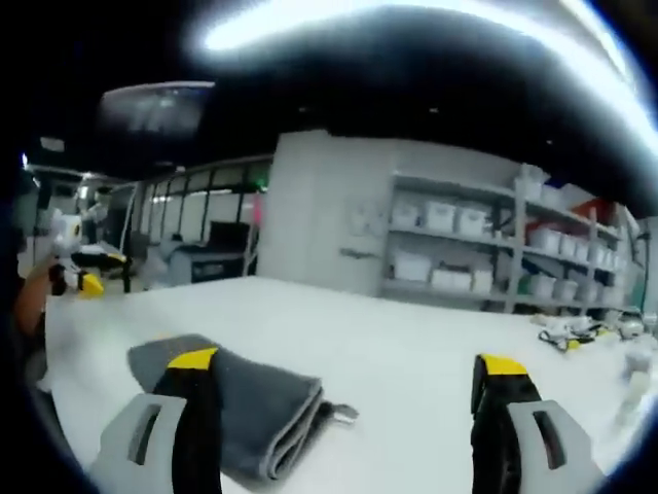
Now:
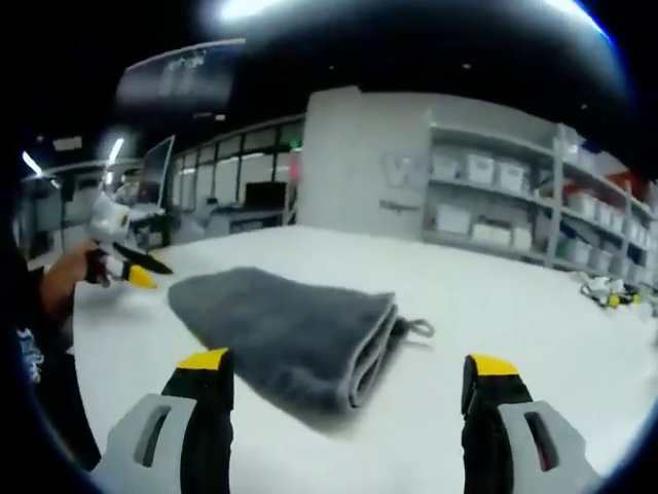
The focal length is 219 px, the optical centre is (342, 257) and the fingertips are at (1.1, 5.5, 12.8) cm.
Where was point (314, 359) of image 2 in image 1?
[243, 435]
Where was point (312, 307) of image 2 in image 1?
[247, 385]
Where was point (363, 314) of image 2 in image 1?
[290, 397]
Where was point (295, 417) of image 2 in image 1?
[232, 478]
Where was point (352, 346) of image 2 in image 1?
[275, 429]
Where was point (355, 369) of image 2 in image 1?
[274, 451]
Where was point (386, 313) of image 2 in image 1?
[311, 398]
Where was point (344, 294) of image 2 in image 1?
[277, 375]
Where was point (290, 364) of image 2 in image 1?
[223, 438]
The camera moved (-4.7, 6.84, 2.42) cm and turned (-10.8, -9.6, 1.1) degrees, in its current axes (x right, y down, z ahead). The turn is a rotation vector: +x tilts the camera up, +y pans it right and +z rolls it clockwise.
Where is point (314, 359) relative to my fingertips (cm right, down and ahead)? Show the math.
Same point in image 1: (243, 435)
Lens distortion: too large to triangulate
Depth ≈ 17.8 cm
Right of the camera ≈ -2.5 cm
Down from the camera ≈ 9.1 cm
From the fingertips = (right, down, depth) − fingertips = (-2.5, 9.1, 17.8) − (1.1, 5.5, 12.8) = (-3.6, 3.6, 5.0) cm
Between the fingers? no
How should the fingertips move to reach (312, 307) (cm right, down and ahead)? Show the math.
Same point in image 1: (247, 385)
Lens distortion: too large to triangulate
Depth ≈ 27.3 cm
Right of the camera ≈ -3.9 cm
Down from the camera ≈ 6.4 cm
From the fingertips = (right, down, depth) − fingertips = (-3.9, 6.4, 27.3) − (1.1, 5.5, 12.8) = (-5.0, 0.9, 14.5) cm
Between the fingers? no
